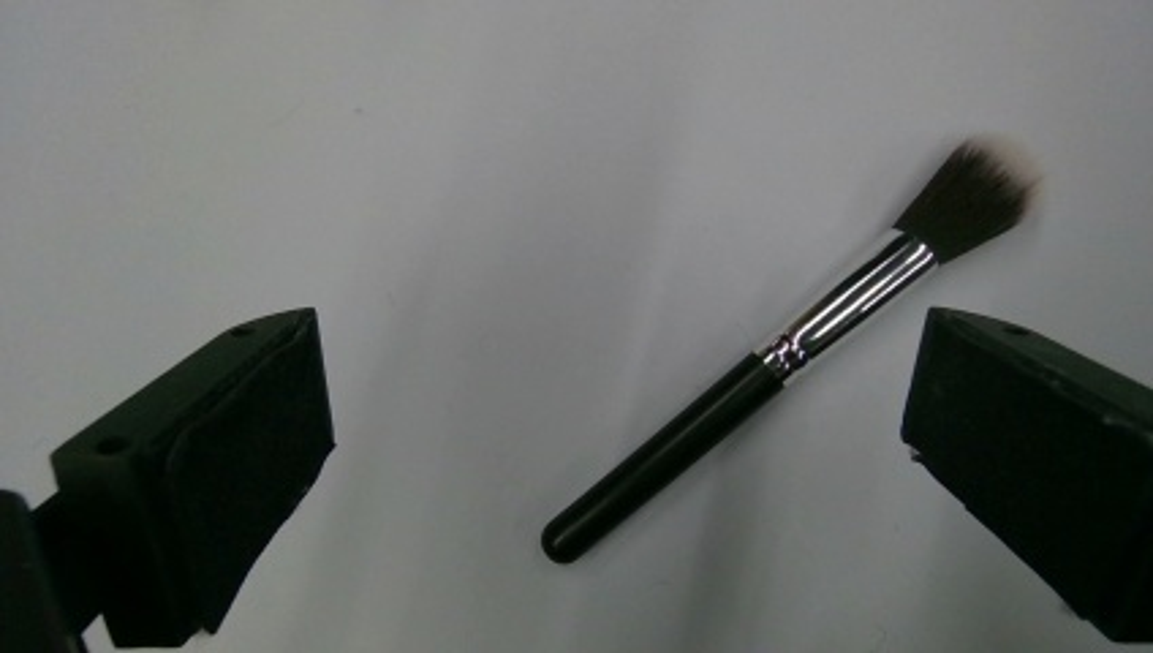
### How wide must the gripper open to fit around the black handle, in m? Format: JSON
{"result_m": 0.011}

### Okay, and how long is the black handle, in m? Format: JSON
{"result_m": 0.073}

